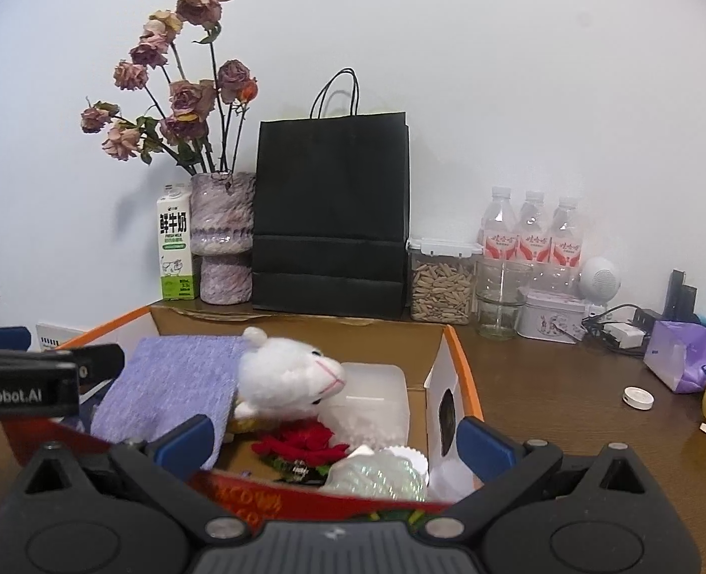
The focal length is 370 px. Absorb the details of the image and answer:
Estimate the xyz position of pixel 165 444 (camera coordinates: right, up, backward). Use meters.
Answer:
(-0.054, -0.044, -0.091)

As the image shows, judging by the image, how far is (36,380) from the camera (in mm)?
90

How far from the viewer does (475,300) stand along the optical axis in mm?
578

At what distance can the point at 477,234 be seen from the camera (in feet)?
2.13

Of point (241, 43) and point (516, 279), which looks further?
point (241, 43)

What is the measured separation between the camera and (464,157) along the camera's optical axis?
62.4 centimetres

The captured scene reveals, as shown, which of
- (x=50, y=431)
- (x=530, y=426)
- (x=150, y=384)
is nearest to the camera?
(x=50, y=431)

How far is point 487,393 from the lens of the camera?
35.9 centimetres

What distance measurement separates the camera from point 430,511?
0.412ft

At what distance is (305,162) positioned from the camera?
22.95 inches

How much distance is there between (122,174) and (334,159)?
592 millimetres

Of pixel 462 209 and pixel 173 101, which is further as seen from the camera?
pixel 462 209

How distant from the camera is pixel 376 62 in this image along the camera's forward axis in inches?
24.29

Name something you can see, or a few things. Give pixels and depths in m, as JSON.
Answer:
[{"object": "white plush", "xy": [286, 374], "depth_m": 0.196}, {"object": "black bag", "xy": [331, 219], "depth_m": 0.587}, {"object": "counter", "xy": [562, 394], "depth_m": 0.350}, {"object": "cardboard box", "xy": [462, 364], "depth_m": 0.252}]

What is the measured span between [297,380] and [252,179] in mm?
530

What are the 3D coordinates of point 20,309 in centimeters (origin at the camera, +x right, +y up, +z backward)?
(-126.7, -4.0, -100.6)

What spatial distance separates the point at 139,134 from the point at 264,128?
22.8cm

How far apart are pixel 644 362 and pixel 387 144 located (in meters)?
0.51
